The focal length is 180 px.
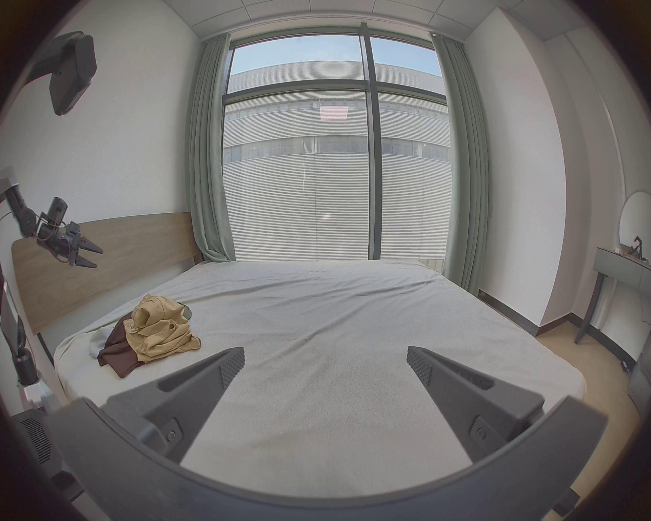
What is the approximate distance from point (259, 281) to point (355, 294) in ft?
1.911

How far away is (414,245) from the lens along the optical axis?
1.493 m

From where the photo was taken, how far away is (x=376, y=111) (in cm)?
118.5

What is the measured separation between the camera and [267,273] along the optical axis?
3.851 feet

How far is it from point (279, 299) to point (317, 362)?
426 millimetres

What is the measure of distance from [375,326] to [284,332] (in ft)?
1.037

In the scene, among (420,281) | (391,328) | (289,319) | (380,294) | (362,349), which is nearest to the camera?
(362,349)

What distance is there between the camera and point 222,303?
0.748 metres

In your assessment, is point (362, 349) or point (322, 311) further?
point (322, 311)

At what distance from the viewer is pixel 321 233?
5.235 feet

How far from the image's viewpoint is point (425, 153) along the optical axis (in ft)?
4.278

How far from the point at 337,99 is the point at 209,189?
4.710ft

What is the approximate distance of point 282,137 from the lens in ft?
4.529

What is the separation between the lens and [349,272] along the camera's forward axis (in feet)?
3.845

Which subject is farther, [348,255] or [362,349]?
[348,255]

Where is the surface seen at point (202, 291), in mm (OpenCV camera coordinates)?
(-686, 172, 857)

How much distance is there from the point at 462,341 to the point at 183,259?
182.0 cm

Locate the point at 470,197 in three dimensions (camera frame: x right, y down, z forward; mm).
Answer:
(1303, -562, 1234)

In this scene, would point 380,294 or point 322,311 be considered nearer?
point 322,311

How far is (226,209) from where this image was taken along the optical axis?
1.410 meters

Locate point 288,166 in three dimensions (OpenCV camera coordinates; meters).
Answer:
(-0.327, -0.851, 1.451)

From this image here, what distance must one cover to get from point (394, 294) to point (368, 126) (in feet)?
4.785

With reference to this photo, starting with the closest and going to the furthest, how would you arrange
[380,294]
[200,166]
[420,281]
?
[380,294] → [420,281] → [200,166]
